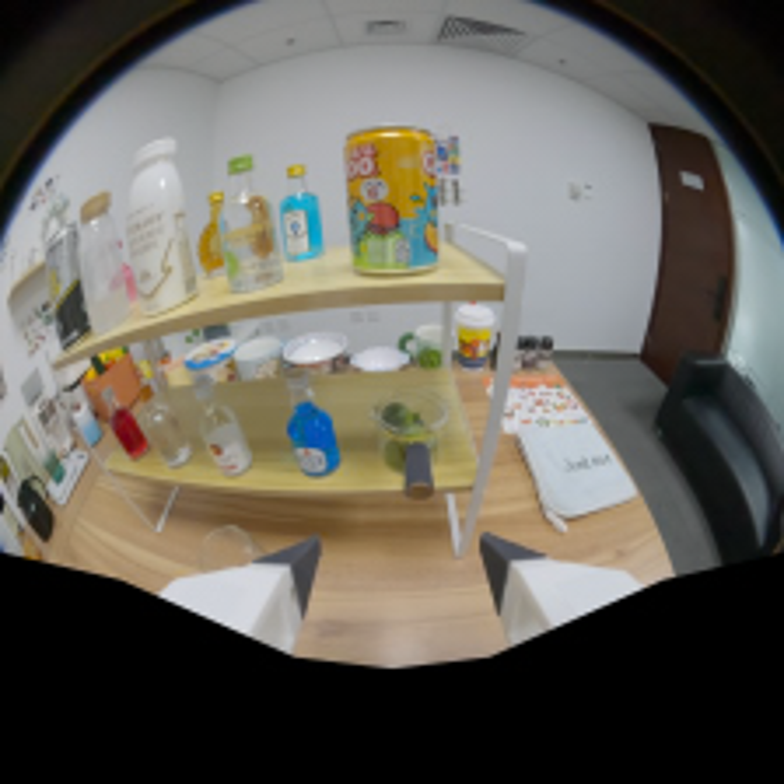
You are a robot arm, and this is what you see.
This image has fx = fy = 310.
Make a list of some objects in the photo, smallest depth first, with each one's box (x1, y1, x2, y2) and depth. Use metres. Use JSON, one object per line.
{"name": "yellow drink can", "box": [343, 126, 438, 273], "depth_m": 0.129}
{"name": "clear glass bottle", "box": [220, 154, 284, 294], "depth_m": 0.152}
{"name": "two-tier wooden shelf", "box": [52, 242, 511, 497], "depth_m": 0.171}
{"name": "blue glass bottle", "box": [280, 164, 322, 262], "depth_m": 0.228}
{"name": "blue glass bottle", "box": [287, 371, 340, 476], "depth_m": 0.239}
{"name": "clear glass bottle", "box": [192, 374, 252, 476], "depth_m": 0.242}
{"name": "clear glass bottle", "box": [140, 382, 192, 469], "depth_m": 0.244}
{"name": "yellow glass bottle", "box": [200, 192, 224, 276], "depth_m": 0.255}
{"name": "glass pot with handle", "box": [371, 388, 448, 500], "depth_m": 0.275}
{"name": "white drawstring bag", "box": [518, 420, 637, 532], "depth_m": 0.409}
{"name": "green mug", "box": [399, 326, 441, 368], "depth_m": 0.663}
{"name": "white bowl", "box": [284, 332, 346, 371], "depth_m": 0.696}
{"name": "white bowl", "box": [350, 346, 410, 371], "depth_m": 0.707}

